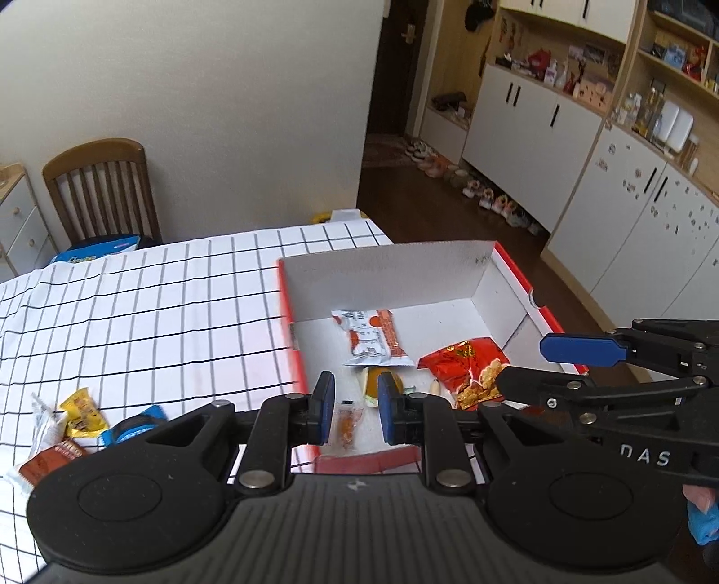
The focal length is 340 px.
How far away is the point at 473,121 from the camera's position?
81.03 inches

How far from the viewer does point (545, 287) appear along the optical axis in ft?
5.492

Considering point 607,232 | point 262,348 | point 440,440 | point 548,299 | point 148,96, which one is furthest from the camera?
point 548,299

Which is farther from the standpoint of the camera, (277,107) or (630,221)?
(630,221)

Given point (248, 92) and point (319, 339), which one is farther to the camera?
point (248, 92)

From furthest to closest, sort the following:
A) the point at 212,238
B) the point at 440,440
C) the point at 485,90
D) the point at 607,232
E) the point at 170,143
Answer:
1. the point at 485,90
2. the point at 607,232
3. the point at 170,143
4. the point at 212,238
5. the point at 440,440

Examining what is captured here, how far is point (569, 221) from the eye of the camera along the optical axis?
157.4 cm

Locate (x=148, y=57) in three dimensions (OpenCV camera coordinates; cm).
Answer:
(-61.2, -71.3, 65.3)

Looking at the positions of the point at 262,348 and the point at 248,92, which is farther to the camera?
the point at 248,92

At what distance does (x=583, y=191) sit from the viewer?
4.699ft

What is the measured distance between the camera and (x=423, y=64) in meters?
2.289

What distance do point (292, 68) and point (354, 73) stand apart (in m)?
0.215

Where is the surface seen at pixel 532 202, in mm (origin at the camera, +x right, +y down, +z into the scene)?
(1087, -595, 1811)

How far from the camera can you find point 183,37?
25.90 inches

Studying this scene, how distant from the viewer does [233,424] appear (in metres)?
0.085

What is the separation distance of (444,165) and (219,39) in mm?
2027

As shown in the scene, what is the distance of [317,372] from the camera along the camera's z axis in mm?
368

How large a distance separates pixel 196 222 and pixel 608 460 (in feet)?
4.317

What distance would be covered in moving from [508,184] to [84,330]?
226.3 cm

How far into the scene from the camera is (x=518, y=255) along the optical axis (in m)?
1.843

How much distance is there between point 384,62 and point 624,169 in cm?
204.5

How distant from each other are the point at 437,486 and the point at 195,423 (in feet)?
0.205

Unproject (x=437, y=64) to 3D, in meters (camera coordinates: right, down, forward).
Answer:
(0.682, -1.961, 2.242)
